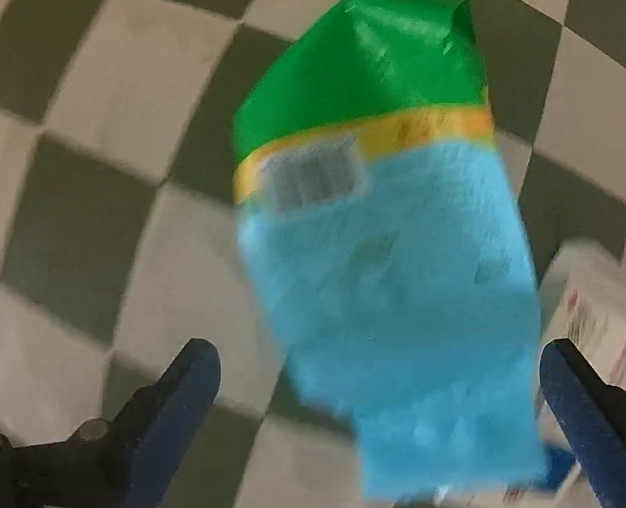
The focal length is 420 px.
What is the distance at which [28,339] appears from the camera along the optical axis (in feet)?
0.559

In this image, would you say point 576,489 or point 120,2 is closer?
point 120,2

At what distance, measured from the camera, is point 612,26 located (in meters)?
0.182

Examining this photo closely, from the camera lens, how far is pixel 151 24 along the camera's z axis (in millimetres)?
169

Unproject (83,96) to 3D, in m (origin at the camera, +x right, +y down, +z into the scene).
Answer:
(-0.113, -0.071, 0.169)

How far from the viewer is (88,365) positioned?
173mm

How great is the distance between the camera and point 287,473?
0.589ft

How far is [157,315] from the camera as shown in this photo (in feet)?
0.572

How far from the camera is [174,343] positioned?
6.93 inches

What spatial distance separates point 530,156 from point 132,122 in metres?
0.191

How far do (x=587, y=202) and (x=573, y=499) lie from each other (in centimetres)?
18.7

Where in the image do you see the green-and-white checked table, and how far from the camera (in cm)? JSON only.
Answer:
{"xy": [89, 48], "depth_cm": 16.8}

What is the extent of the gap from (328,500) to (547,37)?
0.887 feet

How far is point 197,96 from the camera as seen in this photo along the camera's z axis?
0.564 ft

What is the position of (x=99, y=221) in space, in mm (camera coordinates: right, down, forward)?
(-98, -13, 172)

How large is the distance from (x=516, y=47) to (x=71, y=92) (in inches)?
8.95
